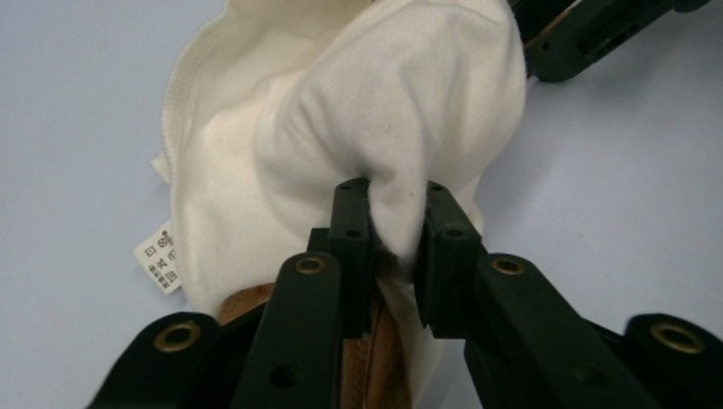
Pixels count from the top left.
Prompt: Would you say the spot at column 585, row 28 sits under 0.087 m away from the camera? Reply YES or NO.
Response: NO

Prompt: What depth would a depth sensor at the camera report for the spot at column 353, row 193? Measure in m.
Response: 0.093 m

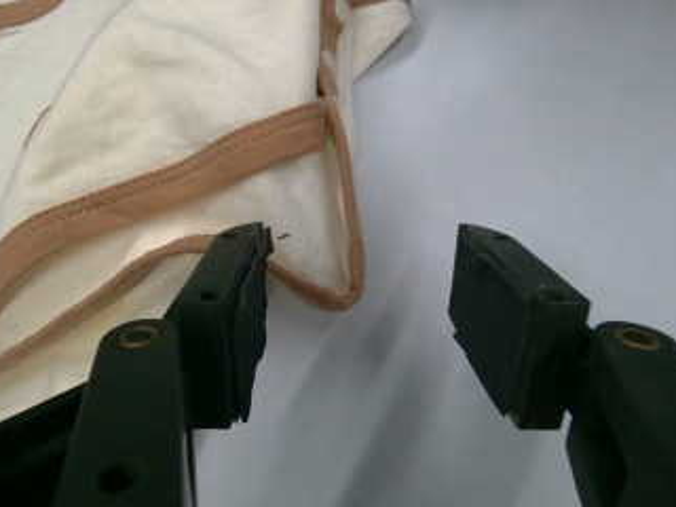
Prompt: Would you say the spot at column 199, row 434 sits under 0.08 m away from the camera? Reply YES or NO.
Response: NO

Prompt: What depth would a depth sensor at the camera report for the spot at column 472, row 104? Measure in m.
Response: 0.160 m

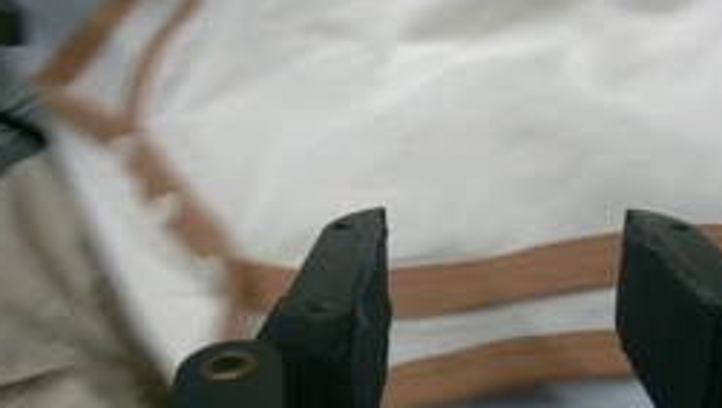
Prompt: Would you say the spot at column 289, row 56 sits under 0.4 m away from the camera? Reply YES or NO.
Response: YES

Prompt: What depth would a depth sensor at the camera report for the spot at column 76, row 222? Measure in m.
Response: 0.311 m

